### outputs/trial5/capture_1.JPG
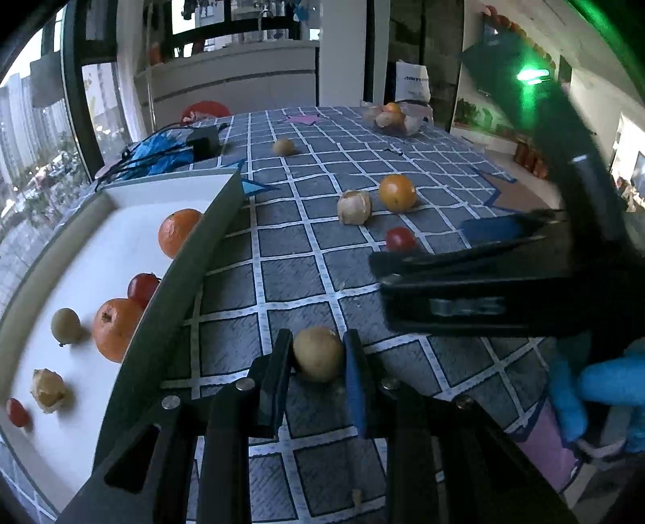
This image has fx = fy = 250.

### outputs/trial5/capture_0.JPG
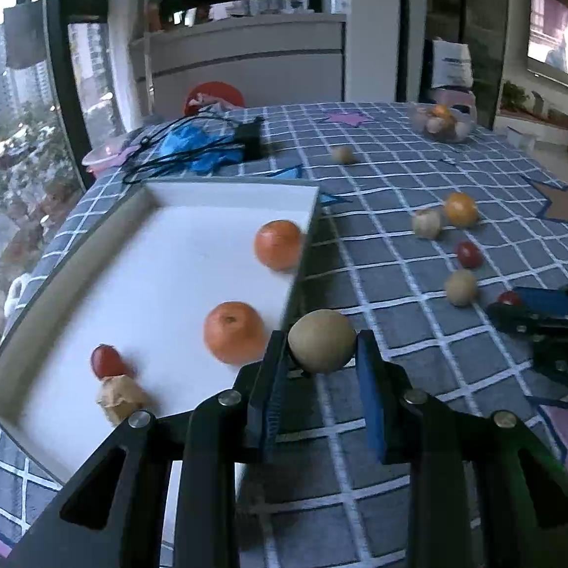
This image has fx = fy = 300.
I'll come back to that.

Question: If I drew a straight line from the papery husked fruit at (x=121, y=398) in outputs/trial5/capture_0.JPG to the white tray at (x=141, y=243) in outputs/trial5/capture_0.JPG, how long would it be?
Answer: 7.0 inches

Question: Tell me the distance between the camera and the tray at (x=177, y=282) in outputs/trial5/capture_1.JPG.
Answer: 4.9 inches

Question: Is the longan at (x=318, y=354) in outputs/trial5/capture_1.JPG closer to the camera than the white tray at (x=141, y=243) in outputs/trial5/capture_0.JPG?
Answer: yes

